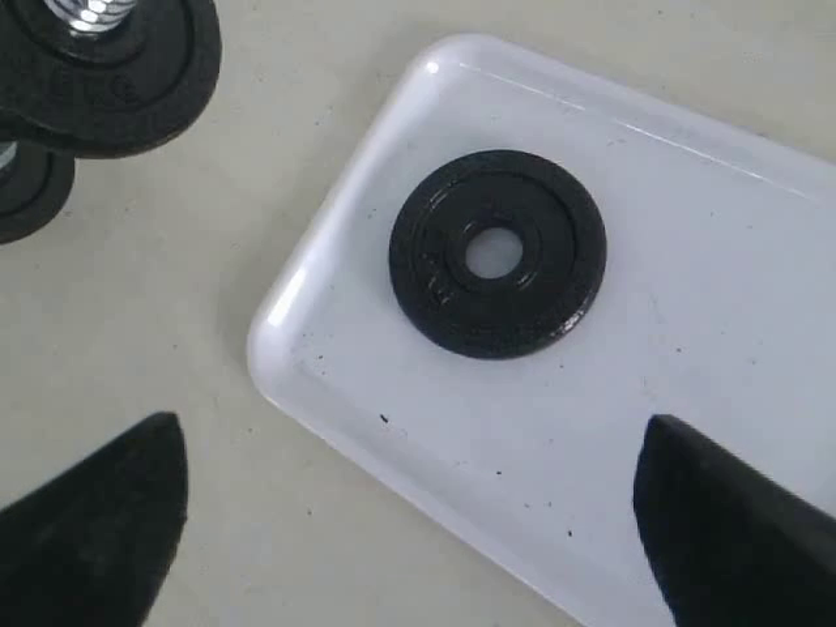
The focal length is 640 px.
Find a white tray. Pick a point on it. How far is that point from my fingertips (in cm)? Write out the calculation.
Where the fingertips would meet: pixel (413, 457), depth ≈ 12.0 cm
White tray: pixel (707, 329), depth ≈ 25.6 cm
Forward = object depth − fingertip depth = 25.6 − 12.0 = 13.6 cm
Right of the fingertips ≈ 11.6 cm
Down from the fingertips ≈ -1.5 cm
Total distance = √(forward² + right² + down²) = √(13.6² + 11.6² + (-1.5)²) = 17.9 cm
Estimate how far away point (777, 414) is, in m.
0.242
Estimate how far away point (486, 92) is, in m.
0.307
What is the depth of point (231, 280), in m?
0.321
